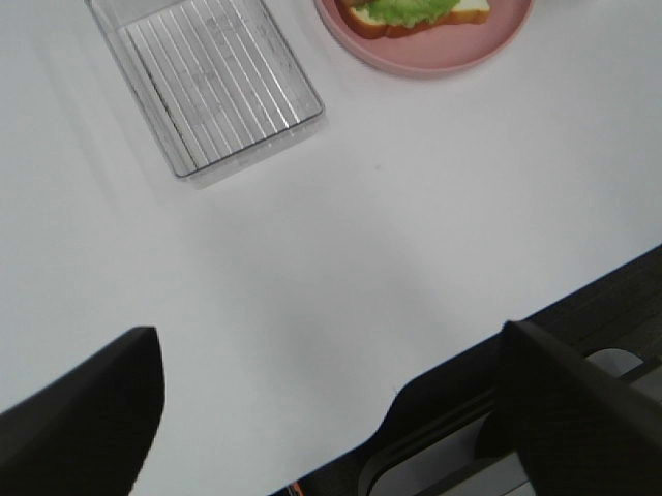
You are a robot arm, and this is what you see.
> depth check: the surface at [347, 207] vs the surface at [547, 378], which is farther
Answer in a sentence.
Of the surface at [347, 207] and the surface at [547, 378], the one farther from the camera is the surface at [347, 207].
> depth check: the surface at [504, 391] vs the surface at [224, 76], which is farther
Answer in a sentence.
Of the surface at [504, 391] and the surface at [224, 76], the one farther from the camera is the surface at [224, 76].
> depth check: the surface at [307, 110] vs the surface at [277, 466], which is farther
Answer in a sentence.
Of the surface at [307, 110] and the surface at [277, 466], the one farther from the camera is the surface at [307, 110].
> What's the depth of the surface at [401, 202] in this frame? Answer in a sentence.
Looking through the camera, the surface at [401, 202] is about 45.0 centimetres away.
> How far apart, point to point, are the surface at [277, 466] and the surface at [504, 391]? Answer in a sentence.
The distance from the surface at [277, 466] to the surface at [504, 391] is 32.8 centimetres.
